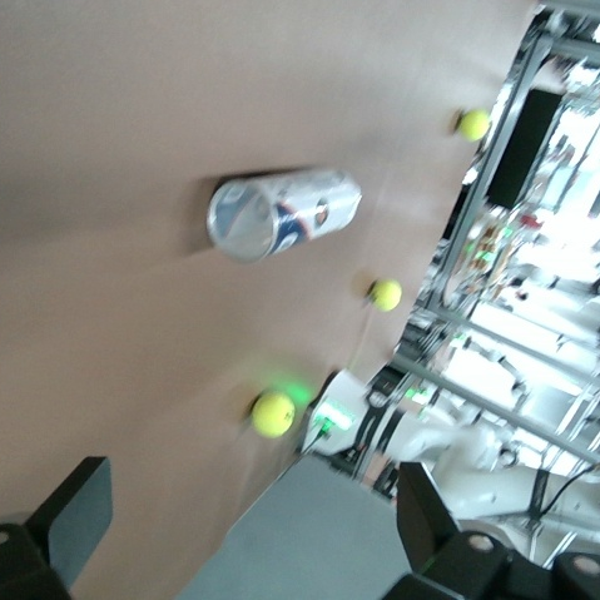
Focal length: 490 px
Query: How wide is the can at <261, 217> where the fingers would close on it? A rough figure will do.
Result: Somewhere near 3 in.
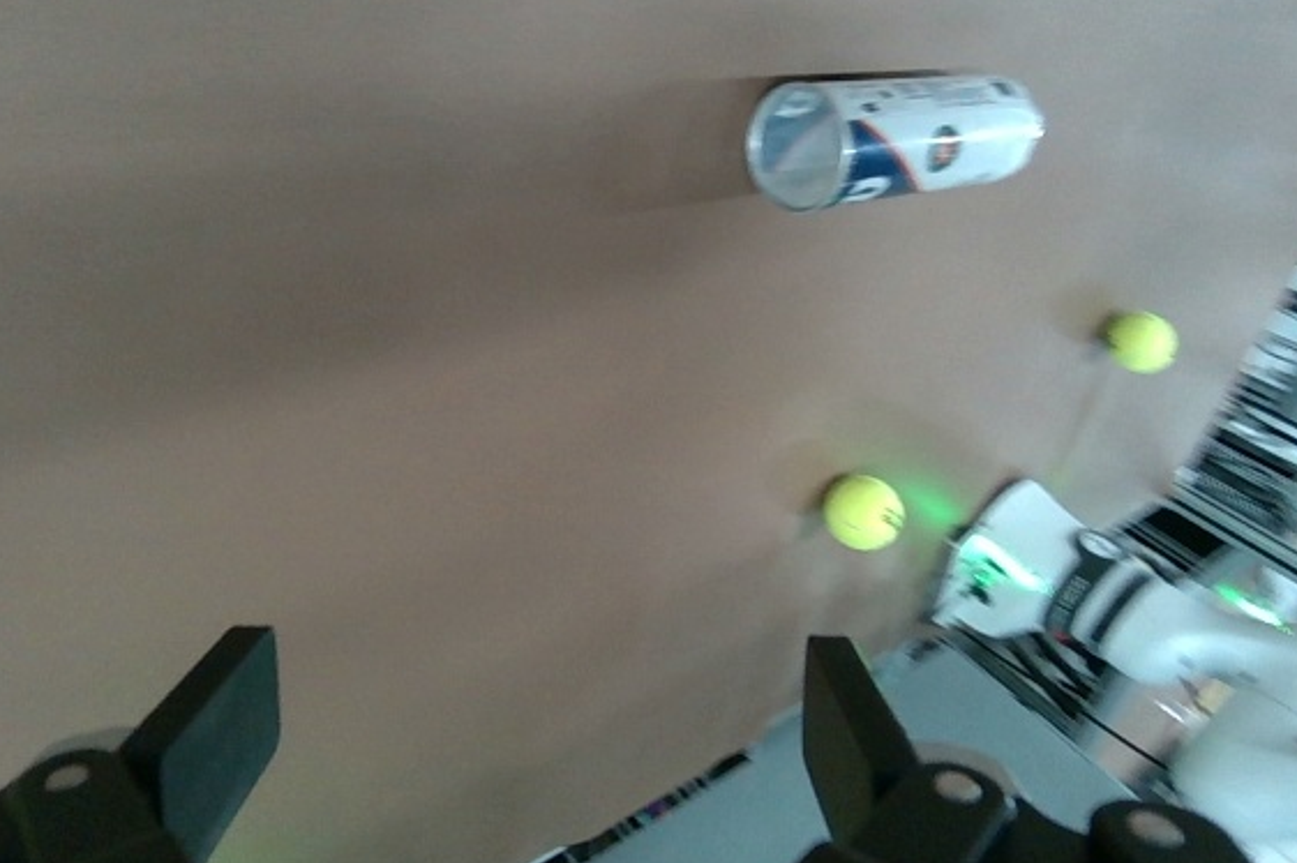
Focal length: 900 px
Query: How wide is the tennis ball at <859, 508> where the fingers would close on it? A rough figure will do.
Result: Somewhere near 3 in.
